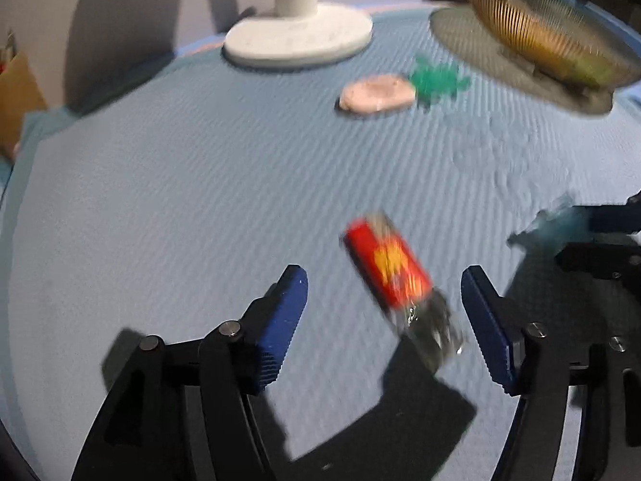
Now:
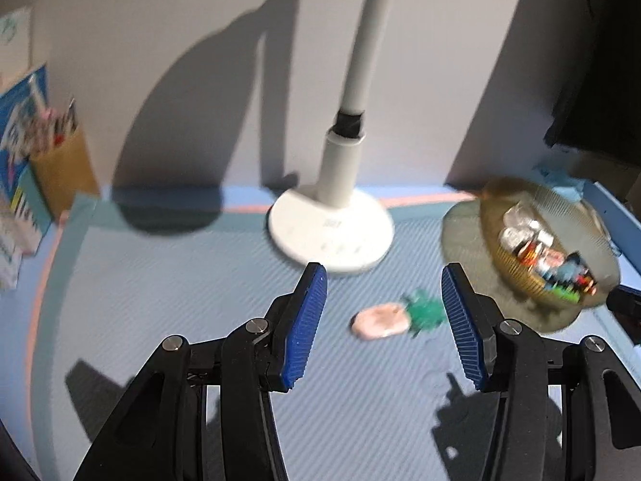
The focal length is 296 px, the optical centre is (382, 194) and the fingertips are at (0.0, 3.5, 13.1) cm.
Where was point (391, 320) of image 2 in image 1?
[390, 91]
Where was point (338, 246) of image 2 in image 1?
[306, 38]
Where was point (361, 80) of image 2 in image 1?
out of view
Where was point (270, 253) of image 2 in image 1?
[231, 72]
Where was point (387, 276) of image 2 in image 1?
[375, 57]
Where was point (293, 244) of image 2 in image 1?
[252, 48]
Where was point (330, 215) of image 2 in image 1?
[294, 22]
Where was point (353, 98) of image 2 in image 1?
out of view
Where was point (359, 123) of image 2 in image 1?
out of view
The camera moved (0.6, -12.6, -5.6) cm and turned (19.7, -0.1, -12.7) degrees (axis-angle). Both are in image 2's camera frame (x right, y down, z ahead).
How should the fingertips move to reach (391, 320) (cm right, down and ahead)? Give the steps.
Match in image 1: (390, 91)
Lens distortion: too large to triangulate
Depth ≈ 27.7 cm
Right of the camera ≈ 0.9 cm
Down from the camera ≈ 12.6 cm
From the fingertips = (right, down, depth) − fingertips = (0.9, 12.6, 27.7) − (0.0, 3.5, 13.1) = (0.9, 9.1, 14.6) cm
Between the fingers? no
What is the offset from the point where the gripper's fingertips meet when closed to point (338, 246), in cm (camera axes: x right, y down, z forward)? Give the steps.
Match in image 1: (306, 38)
Lens distortion: too large to triangulate
Depth ≈ 33.4 cm
Right of the camera ≈ -5.1 cm
Down from the camera ≈ 6.0 cm
From the fingertips = (right, down, depth) − fingertips = (-5.1, 6.0, 33.4) − (0.0, 3.5, 13.1) = (-5.1, 2.5, 20.3) cm
Between the fingers? no
